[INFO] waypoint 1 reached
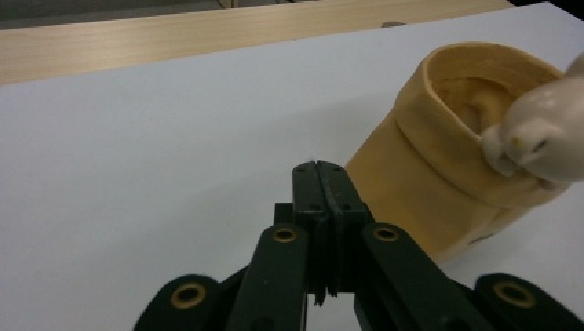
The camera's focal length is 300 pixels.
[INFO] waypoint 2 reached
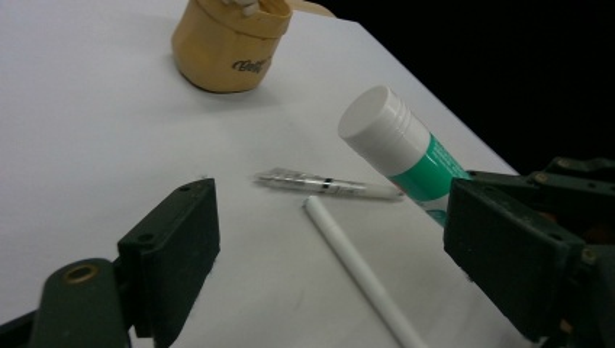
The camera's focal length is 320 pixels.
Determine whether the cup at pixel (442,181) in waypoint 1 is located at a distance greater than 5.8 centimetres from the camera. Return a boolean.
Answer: true
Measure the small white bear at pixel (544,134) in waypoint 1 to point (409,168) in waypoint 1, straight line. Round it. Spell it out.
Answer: six centimetres
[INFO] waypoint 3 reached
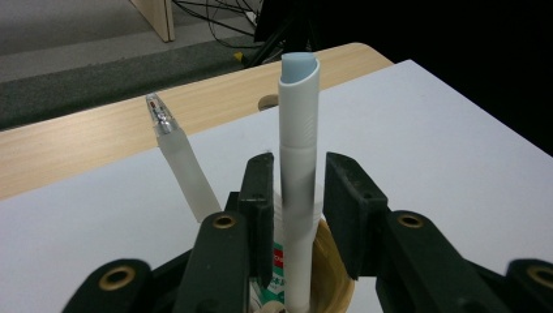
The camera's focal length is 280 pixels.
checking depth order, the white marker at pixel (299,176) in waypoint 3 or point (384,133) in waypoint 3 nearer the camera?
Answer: the white marker at pixel (299,176) in waypoint 3
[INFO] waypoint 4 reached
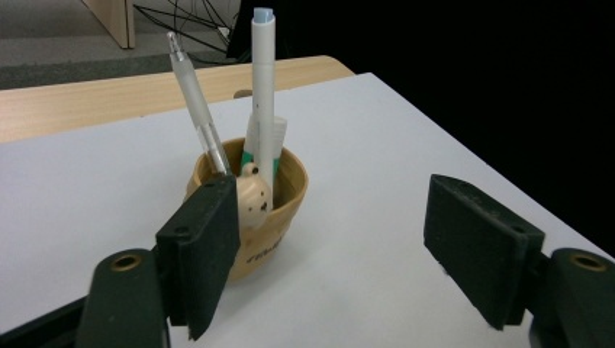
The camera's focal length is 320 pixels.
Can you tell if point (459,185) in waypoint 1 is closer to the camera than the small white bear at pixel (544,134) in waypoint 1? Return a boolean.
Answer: false
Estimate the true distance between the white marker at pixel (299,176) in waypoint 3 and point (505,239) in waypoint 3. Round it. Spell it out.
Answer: twenty-seven centimetres
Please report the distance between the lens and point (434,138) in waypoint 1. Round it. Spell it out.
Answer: twelve centimetres
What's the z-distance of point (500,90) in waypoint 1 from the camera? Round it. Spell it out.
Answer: fifteen centimetres
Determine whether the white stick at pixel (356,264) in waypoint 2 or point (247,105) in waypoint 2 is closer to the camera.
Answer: the white stick at pixel (356,264) in waypoint 2
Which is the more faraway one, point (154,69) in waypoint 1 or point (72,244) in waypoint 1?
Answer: point (154,69) in waypoint 1
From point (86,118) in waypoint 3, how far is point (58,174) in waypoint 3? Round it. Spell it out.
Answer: seven centimetres
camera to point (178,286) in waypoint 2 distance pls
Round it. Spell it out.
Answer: seven centimetres
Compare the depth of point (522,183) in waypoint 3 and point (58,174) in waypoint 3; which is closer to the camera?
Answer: point (58,174) in waypoint 3
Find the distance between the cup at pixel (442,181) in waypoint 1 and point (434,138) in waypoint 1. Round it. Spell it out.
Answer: two centimetres
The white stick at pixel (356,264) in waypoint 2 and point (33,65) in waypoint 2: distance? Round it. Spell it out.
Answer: twenty-five centimetres
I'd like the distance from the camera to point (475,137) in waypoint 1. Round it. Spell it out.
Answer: eleven centimetres
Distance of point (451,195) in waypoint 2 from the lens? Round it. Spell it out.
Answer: nine centimetres
